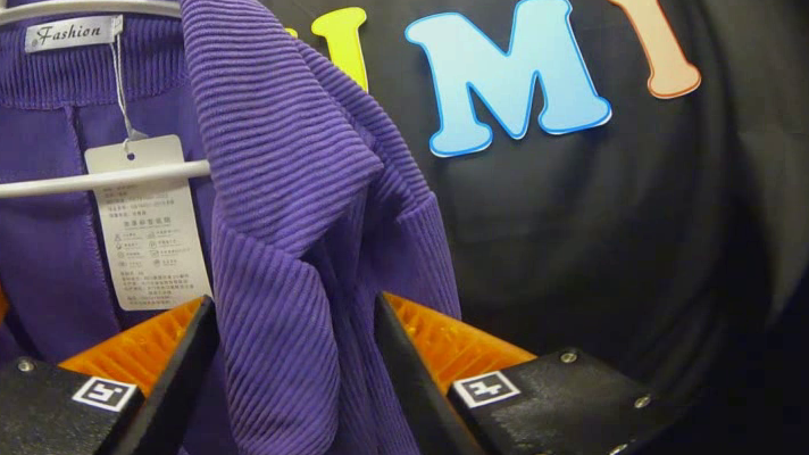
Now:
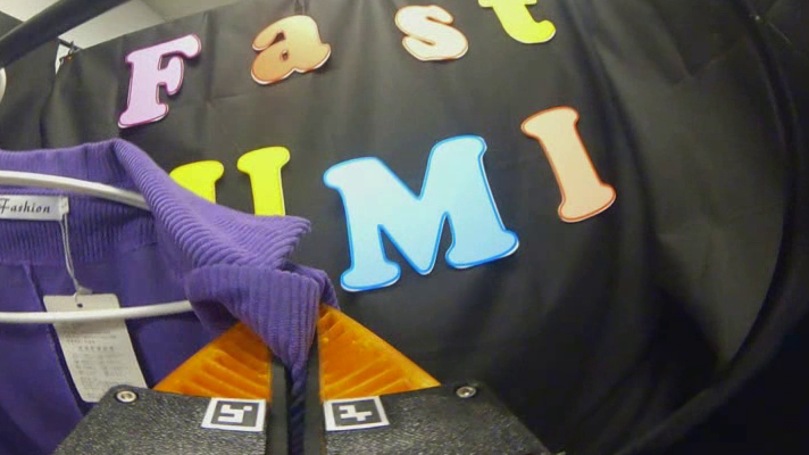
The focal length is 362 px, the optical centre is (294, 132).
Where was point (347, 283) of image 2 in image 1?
[436, 148]
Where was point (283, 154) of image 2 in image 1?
[359, 14]
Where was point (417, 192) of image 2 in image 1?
[505, 49]
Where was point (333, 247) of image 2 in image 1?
[421, 107]
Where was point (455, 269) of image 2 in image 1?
[548, 135]
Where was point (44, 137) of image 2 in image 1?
hidden
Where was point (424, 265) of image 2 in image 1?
[516, 128]
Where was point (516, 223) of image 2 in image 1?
[607, 90]
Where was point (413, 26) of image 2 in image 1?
out of view
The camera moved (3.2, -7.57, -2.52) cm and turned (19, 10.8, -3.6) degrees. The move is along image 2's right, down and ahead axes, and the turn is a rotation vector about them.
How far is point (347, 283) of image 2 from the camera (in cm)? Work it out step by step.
Match in image 1: (436, 148)
Lens distortion: too large to triangulate
Depth by eye ≈ 62.7 cm
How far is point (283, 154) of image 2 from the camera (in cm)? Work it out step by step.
Match in image 1: (359, 14)
Lens distortion: too large to triangulate
Depth by eye ≈ 84.2 cm
